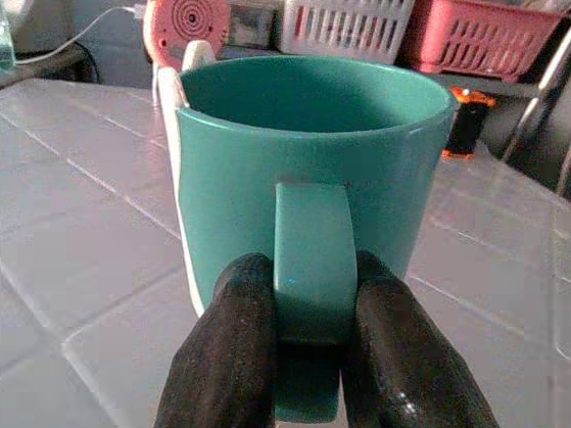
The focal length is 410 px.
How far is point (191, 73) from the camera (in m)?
0.142
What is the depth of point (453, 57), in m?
0.749
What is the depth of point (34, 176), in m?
0.368
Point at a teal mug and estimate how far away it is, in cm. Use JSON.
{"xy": [304, 157], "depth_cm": 8.8}
